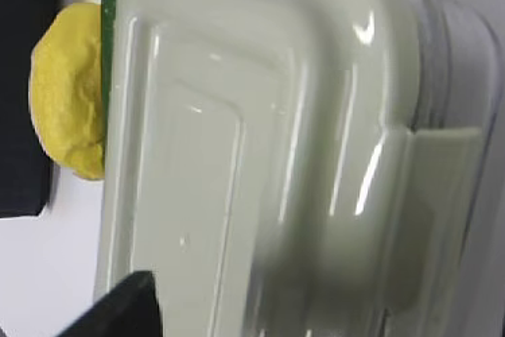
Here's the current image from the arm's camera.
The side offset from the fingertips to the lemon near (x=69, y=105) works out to nine centimetres left.
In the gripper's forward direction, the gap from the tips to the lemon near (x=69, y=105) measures thirteen centimetres.
